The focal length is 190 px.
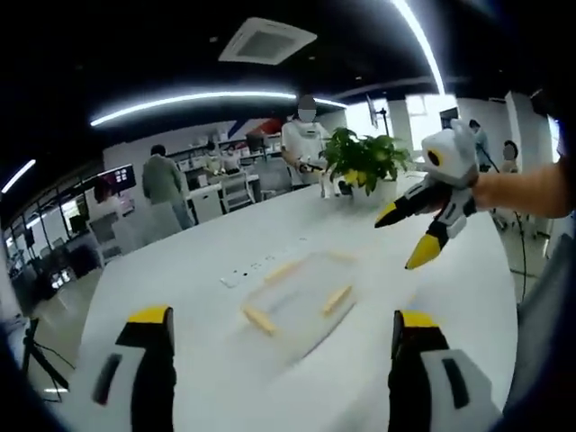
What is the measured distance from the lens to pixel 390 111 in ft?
13.983

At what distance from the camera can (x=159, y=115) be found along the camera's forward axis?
3.668m

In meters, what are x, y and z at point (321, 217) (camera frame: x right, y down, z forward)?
(0.143, -0.024, 0.709)

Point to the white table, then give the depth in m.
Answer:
(226, 378), 0.185 m

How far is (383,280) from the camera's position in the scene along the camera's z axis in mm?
322

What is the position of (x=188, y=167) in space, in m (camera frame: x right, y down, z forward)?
(-2.683, -1.568, 4.703)

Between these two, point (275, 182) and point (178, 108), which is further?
point (178, 108)

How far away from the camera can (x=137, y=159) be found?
3822 mm

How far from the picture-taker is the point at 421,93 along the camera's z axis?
3240 millimetres

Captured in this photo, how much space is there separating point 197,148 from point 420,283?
18.961 feet

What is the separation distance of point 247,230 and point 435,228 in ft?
2.047

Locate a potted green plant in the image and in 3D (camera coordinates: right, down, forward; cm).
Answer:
(360,160), at (27.6, -22.7, 62.0)

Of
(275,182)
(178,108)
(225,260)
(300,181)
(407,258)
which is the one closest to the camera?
(407,258)

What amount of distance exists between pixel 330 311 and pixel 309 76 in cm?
476.8

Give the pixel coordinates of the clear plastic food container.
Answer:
(297, 301)

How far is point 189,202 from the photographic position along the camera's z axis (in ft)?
8.585

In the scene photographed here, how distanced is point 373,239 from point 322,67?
4.207 m

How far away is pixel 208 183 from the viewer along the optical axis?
167.80 inches

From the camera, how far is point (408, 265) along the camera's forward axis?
0.182 m

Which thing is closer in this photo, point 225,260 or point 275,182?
point 225,260
